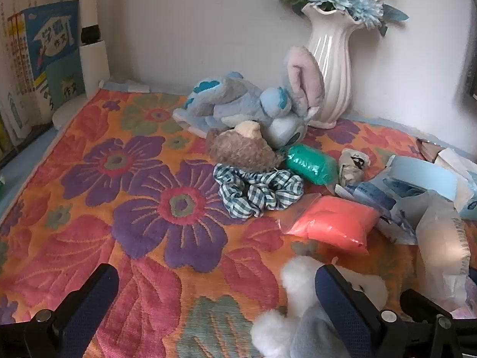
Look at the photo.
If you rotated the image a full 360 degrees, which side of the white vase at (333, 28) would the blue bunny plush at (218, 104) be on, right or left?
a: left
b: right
a: left
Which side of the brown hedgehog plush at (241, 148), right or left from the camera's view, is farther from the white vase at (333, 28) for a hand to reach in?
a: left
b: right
a: left
